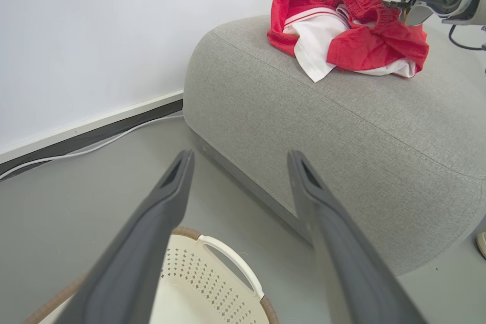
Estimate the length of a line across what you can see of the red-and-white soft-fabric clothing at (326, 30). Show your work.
Physical size ≈ 19.2 cm
Endpoints: (268, 33), (412, 26)
Apparent size = √((412 − 268)² + (33 − 26)²) = 144 px
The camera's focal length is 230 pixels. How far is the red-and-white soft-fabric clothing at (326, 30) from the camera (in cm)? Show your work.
Distance from the camera = focal length × physical size ÷ apparent size = 230 × 19.2 ÷ 144 = 30.7 cm
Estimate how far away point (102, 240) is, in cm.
39.8
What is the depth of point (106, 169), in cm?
49.8
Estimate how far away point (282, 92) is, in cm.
34.3
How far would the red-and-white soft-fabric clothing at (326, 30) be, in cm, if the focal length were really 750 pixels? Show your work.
Distance from the camera = focal length × physical size ÷ apparent size = 750 × 19.2 ÷ 144 = 100.0 cm
